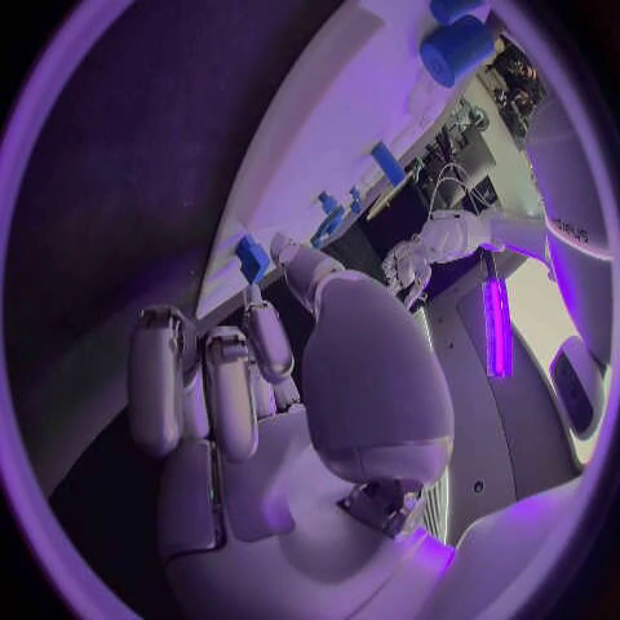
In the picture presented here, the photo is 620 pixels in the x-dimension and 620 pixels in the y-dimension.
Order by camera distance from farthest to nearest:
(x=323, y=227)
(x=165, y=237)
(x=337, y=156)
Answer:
1. (x=323, y=227)
2. (x=337, y=156)
3. (x=165, y=237)

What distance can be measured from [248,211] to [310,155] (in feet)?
0.139

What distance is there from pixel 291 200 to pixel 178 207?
0.069m

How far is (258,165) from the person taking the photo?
2.90 inches

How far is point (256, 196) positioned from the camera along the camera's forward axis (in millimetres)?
82

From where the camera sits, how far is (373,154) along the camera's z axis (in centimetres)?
13.3

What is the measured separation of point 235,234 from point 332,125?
8.4 centimetres

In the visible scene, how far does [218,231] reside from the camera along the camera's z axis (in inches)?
4.00

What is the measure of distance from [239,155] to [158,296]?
0.090 metres

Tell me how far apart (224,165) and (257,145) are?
0.062 feet

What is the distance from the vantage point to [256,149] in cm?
7.0

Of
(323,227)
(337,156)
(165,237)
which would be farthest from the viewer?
(323,227)

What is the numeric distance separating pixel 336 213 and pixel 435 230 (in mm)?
295

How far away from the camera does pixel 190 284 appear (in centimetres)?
12.0

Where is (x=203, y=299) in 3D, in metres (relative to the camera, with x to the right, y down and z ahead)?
(-0.094, -0.009, 0.145)

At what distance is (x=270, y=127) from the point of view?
0.063 m

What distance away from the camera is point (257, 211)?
0.088 meters

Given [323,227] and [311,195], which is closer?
[311,195]

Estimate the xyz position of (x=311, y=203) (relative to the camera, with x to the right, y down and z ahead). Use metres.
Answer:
(0.006, -0.075, 0.140)

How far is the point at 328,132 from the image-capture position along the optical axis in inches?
2.89

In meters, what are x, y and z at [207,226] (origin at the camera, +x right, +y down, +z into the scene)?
(-0.061, -0.042, 0.094)

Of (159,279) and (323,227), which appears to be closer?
(159,279)

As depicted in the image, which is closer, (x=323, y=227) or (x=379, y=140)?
(x=379, y=140)
